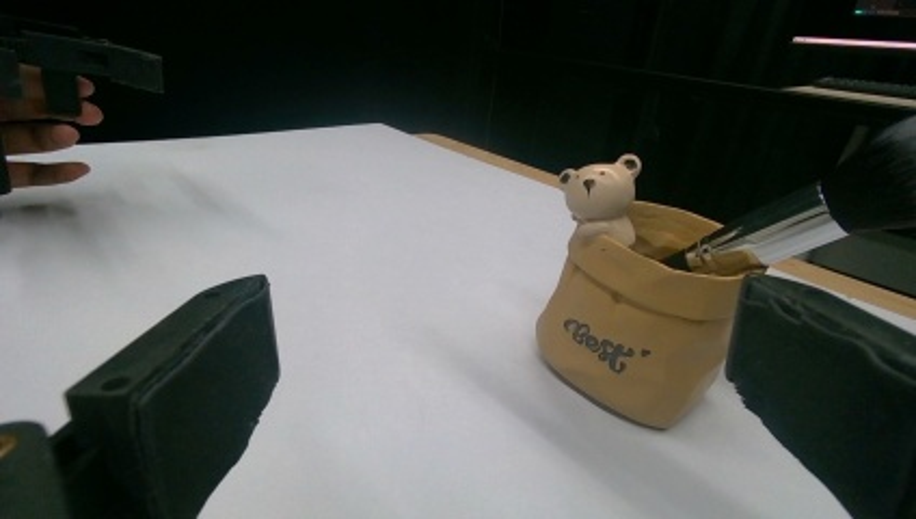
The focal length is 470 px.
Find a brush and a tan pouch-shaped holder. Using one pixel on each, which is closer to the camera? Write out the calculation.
Brush: pixel (860, 200), depth ≈ 14.1 cm
Tan pouch-shaped holder: pixel (634, 321), depth ≈ 18.4 cm
Compare the depths: 14.1 < 18.4
Closer: brush
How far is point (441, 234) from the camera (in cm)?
36.7
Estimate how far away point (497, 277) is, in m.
0.313
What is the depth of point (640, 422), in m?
0.206
